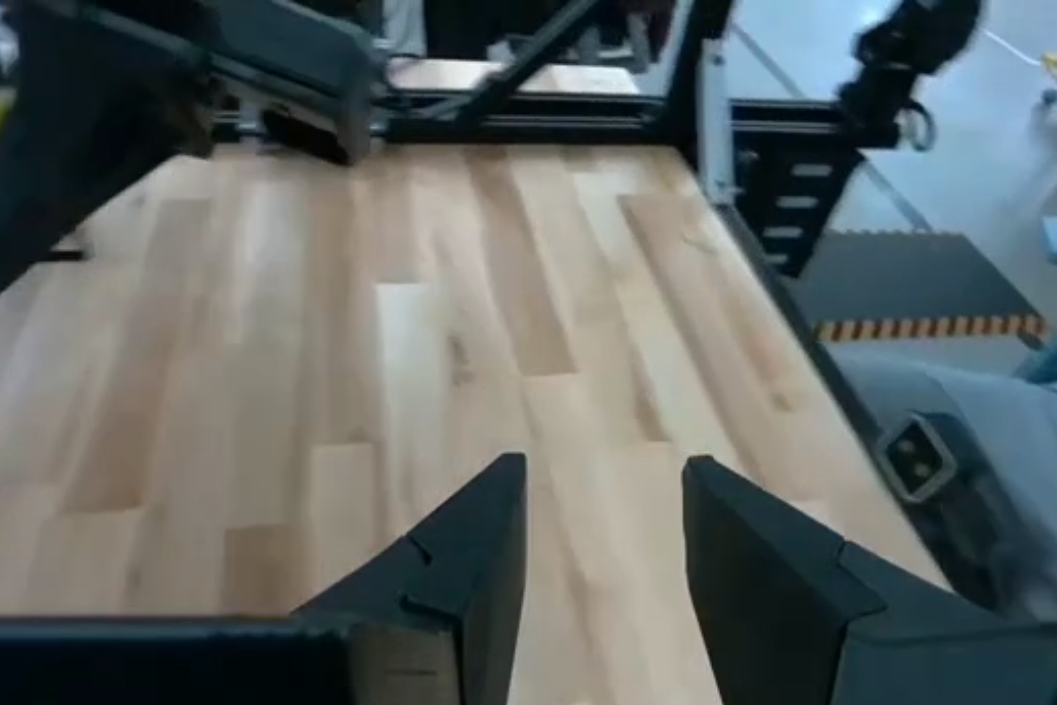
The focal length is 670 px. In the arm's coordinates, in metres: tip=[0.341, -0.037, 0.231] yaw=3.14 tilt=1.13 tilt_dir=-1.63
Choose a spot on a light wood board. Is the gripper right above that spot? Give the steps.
Light wood board: pixel (230, 395)
Going straight down, the gripper lands: below the image
Offset right in the image ≈ -0.188 m
Offset up in the image ≈ 0.218 m
Image right, in the arm's axes = (cos(yaw), sin(yaw)) = (cos(3.14), sin(3.14)) = (-1.000, 0.002)
Image up, in the arm's axes = (-sin(yaw), cos(yaw)) = (-0.002, -1.000)
Move = offset right × image right + offset up × image up = -0.188 × (-1.000, 0.002) + 0.218 × (-0.002, -1.000) = (0.188, -0.218) m
New position = tip + move = (0.341, -0.037) + (0.188, -0.218) = (0.529, -0.255) m
Distance to move = √(0.188² + (-0.218)²) = 0.288 m
Lined up (within 0.02 m)? 0.288 ≥ 0.02, so no
